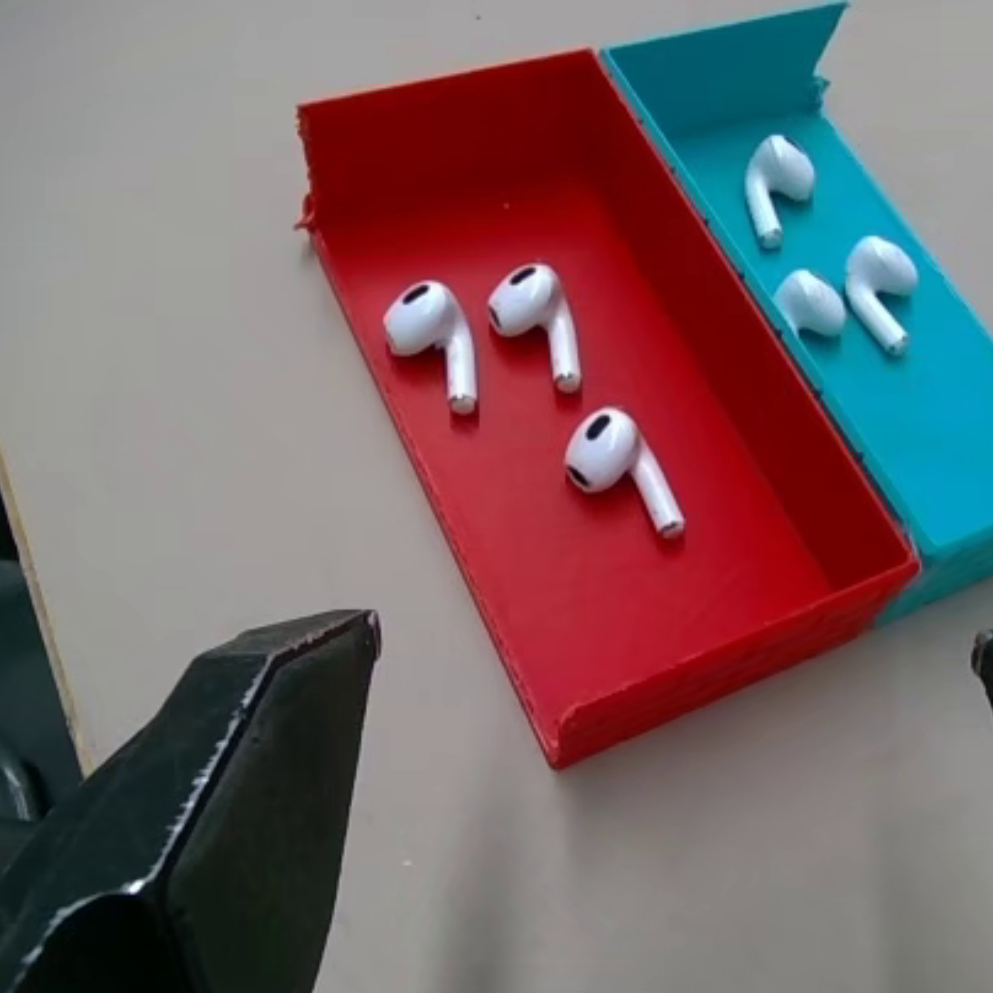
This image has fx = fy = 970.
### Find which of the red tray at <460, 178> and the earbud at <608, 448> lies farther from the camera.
the red tray

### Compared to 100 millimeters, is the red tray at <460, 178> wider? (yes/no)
no

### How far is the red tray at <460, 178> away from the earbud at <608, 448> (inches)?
3.4 inches

